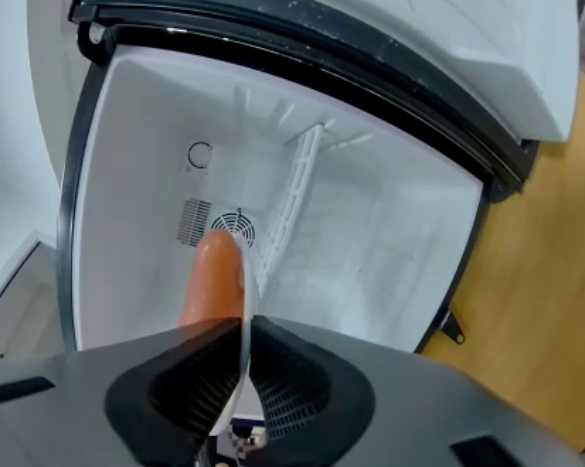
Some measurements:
Find the real distance, not the image one, between the spot at <233, 36> and the spot at <174, 62>.
Answer:
Approximately 2.4 inches.
Is the spot at <316, 334> out past 1 inch from the camera? True or false?
Answer:
True.
How far does the spot at <408, 234> sit from the spot at <441, 149>?
Answer:
Approximately 6.0 inches.
what is distance of the spot at <441, 149> to the camera
Answer:
Approximately 7.9 inches.
Depth to the spot at <233, 36>, please.
Answer:
Approximately 3.9 inches.
Is the spot at <174, 62> out past 10 inches from the camera? True or false?
Answer:
False.
